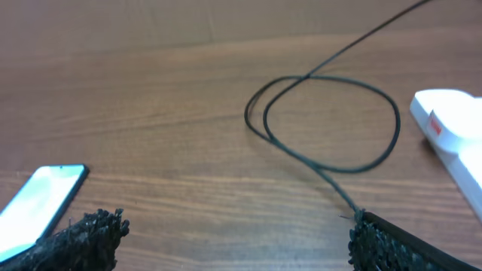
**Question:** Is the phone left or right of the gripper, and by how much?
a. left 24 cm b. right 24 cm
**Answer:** a. left 24 cm

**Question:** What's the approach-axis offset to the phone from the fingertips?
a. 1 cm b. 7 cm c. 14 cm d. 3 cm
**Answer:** c. 14 cm

